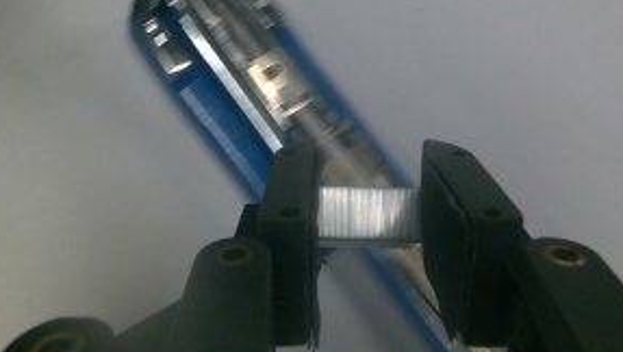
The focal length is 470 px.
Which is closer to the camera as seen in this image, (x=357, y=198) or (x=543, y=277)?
(x=543, y=277)

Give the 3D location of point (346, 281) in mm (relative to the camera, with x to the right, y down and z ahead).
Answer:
(12, 36, 165)

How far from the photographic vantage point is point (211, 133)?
0.176 meters

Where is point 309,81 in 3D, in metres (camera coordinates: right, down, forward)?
(-0.001, -0.034, 0.166)

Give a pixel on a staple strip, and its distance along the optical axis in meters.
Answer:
(367, 214), 0.089 meters

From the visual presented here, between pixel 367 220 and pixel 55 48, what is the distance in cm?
17.4

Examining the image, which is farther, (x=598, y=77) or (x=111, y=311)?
(x=598, y=77)

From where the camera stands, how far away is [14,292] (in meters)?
0.158

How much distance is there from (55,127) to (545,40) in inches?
8.58

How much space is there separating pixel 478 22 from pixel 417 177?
90 millimetres

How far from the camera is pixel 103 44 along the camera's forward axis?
0.661 ft

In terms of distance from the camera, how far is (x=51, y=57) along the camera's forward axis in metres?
0.197

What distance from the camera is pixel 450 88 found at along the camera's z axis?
0.202 meters

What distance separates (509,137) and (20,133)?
0.634 ft

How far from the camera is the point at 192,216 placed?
0.172m

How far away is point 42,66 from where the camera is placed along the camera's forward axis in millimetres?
195

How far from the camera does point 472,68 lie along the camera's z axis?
8.15 inches

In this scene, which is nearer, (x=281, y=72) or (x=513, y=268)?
(x=513, y=268)
